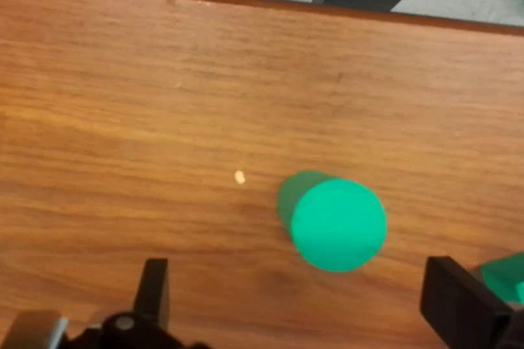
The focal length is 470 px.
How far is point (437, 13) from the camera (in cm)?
89.6
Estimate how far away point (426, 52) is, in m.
0.199
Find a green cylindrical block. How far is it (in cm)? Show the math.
Location: (331, 212)
Endpoints: (317, 267), (342, 179)
Span in pixels = √((342 - 317)² + (267 - 179)²) = 91 px
Physical span ≈ 2.9 cm
Depth = focal length · physical span / span in pixels = 470 · 2.9 / 91 = 15.0 cm
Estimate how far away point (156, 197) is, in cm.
21.4
